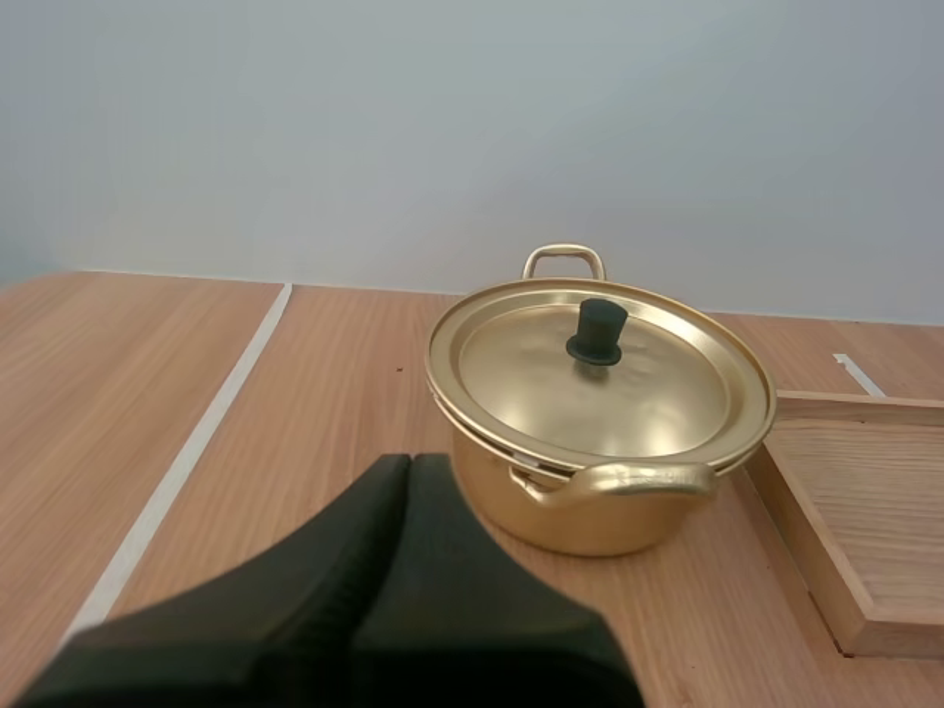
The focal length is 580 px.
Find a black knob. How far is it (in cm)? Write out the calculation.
Location: (598, 332)
Edges: (591, 365), (602, 298)
Size in pixels = √((602 - 591)² + (365 - 298)²) = 68 px
Real size ≈ 3.4 cm
Depth = focal length × real size / size in pixels = 580 × 3.4 / 68 = 29.0 cm
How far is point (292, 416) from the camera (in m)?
0.36
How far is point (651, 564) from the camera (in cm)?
27.8
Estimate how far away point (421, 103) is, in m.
0.43
